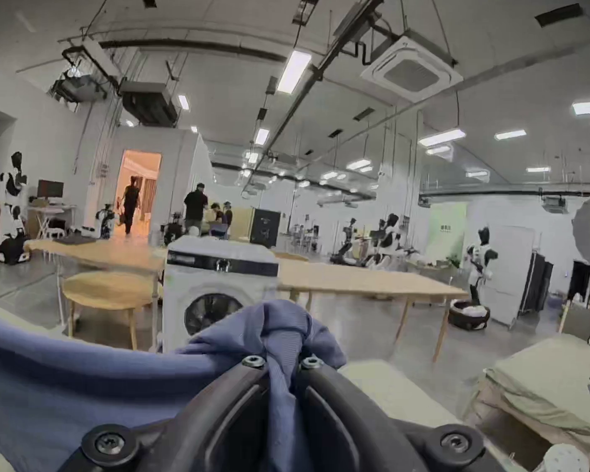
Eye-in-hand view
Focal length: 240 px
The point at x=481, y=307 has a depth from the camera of 2.8 meters.
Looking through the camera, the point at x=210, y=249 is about 1.2 meters away.
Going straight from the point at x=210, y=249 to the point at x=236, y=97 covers 7.7 meters.
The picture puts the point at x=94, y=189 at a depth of 4.2 meters.
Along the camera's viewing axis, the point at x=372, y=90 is 5.7 meters out.
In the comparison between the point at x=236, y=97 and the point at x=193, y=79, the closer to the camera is the point at x=193, y=79.
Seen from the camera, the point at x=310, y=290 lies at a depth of 1.2 meters.
